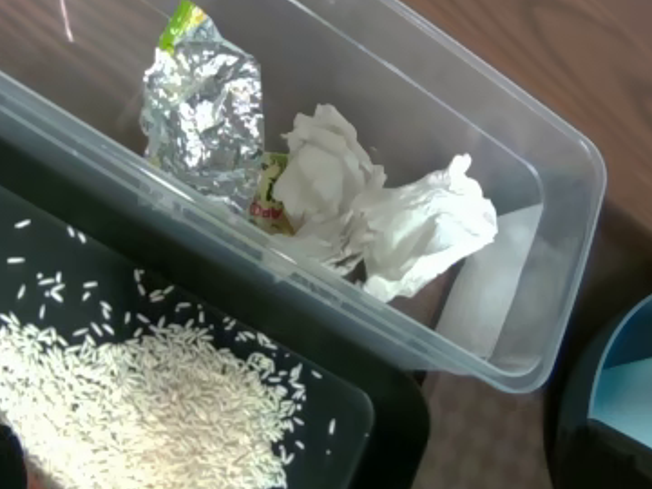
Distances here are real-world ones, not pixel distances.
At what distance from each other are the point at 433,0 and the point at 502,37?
57 mm

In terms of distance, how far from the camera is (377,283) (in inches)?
12.13

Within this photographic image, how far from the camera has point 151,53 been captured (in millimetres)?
318

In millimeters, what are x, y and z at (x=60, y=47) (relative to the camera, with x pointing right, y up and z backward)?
(-140, 103, -299)

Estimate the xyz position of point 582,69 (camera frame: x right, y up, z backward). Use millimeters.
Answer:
(188, 129, -446)

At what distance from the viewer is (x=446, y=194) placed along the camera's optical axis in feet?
0.970

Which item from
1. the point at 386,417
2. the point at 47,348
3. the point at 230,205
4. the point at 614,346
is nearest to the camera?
the point at 47,348

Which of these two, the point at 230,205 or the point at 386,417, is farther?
the point at 386,417

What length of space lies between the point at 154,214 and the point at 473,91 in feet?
0.527

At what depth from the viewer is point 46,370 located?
0.846ft

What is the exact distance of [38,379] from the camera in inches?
10.07

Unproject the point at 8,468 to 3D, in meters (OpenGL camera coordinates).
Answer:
(-0.050, -0.035, -0.088)

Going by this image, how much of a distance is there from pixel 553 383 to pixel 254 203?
0.214m

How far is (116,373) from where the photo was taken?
269mm

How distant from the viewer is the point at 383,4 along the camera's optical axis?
0.866 feet

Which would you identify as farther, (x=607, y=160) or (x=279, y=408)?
(x=607, y=160)

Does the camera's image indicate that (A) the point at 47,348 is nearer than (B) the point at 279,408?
Yes

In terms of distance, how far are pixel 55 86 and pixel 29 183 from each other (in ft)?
0.194

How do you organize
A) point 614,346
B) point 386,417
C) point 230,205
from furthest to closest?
1. point 614,346
2. point 386,417
3. point 230,205

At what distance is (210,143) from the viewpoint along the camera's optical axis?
0.287m

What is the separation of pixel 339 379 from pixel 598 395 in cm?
15.4

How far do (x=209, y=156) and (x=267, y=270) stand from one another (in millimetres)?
88

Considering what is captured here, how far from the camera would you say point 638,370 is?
0.331m
